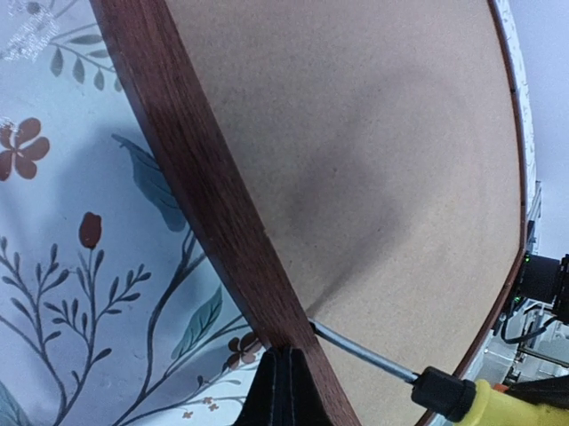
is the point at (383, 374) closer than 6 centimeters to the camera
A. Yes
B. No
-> B. No
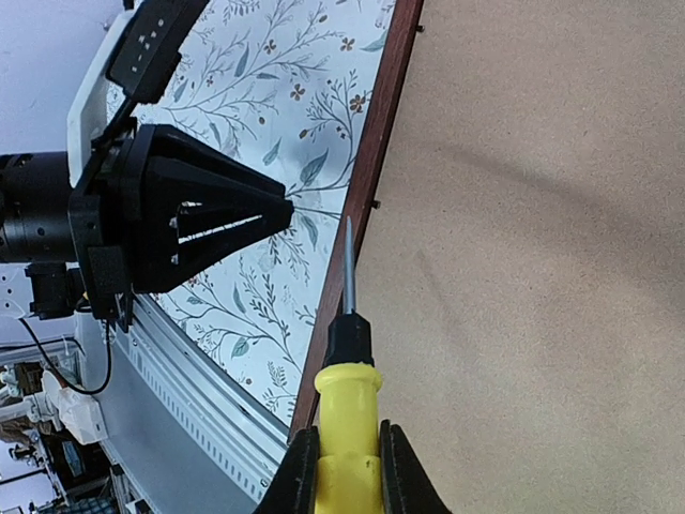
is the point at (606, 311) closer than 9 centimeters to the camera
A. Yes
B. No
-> B. No
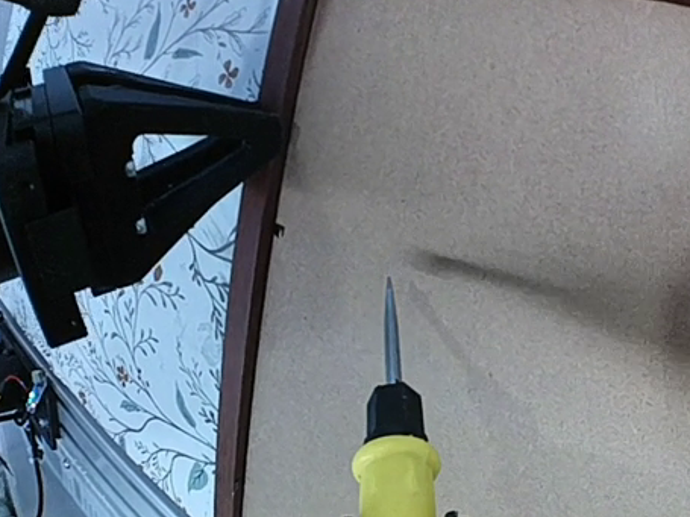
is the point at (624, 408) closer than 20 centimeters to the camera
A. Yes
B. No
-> A. Yes
